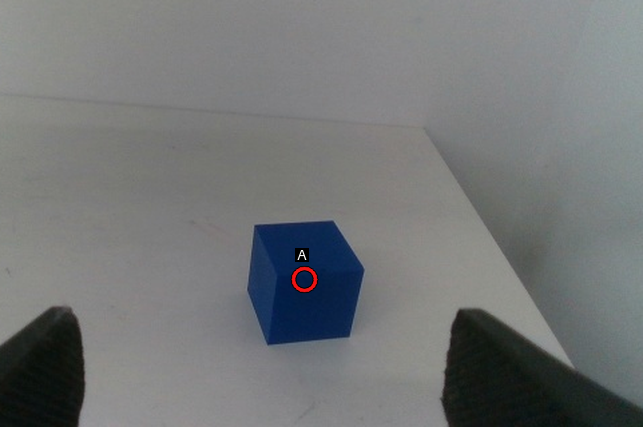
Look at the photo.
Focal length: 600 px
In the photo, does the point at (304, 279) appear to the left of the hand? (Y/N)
N
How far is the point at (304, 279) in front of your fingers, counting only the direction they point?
19.0 centimetres in the pointing direction.
